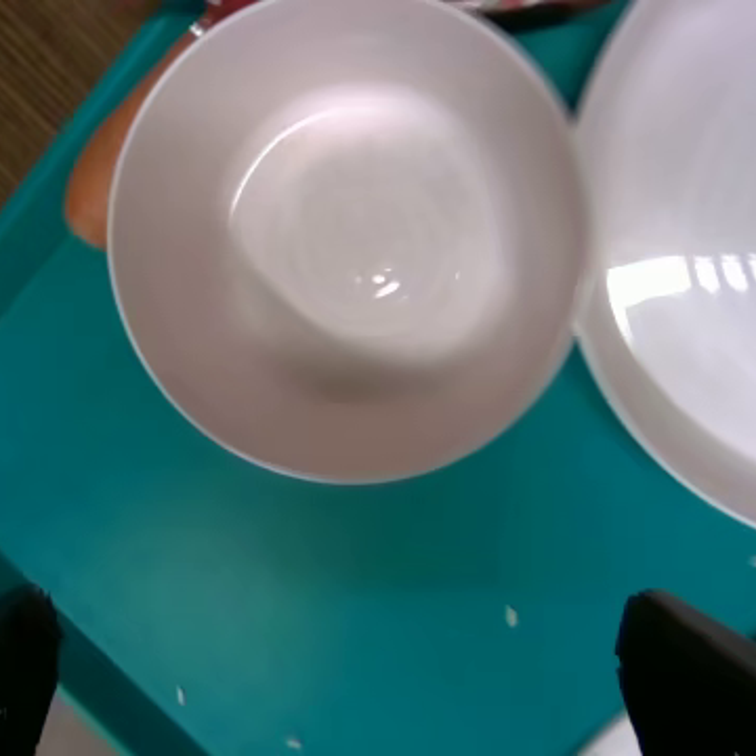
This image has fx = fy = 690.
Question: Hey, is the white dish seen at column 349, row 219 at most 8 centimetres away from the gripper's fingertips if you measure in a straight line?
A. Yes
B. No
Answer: B

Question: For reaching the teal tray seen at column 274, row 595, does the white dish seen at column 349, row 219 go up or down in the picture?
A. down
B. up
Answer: A

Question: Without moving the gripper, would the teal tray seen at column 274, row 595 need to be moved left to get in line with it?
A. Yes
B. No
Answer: B

